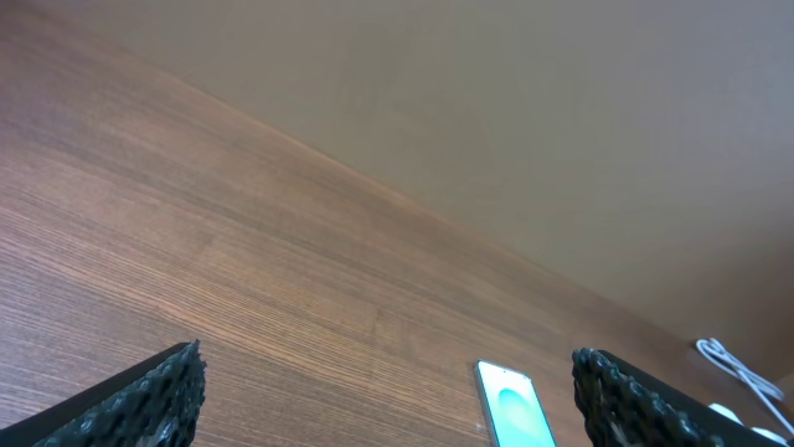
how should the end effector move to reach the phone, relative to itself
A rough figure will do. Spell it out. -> right one hundred six millimetres, down two hundred forty millimetres, forward one hundred ninety millimetres
